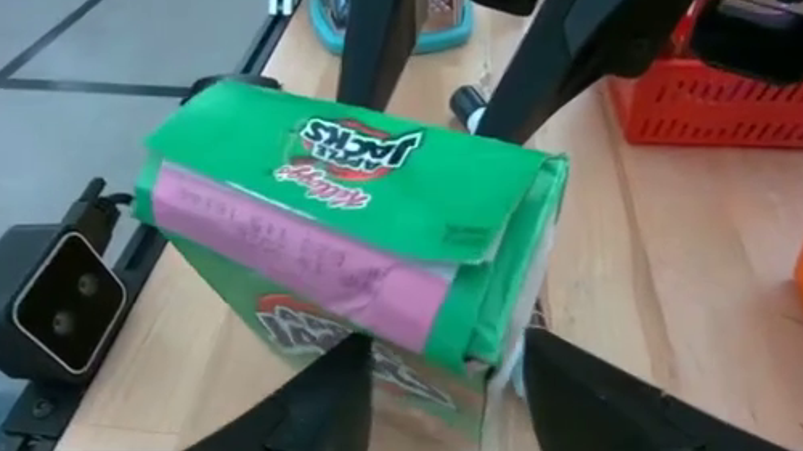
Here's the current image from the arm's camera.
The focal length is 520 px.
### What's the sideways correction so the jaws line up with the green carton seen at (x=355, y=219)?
Best guess: 1.8 cm to the left.

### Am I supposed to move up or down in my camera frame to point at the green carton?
It has to go up to point at the green carton.

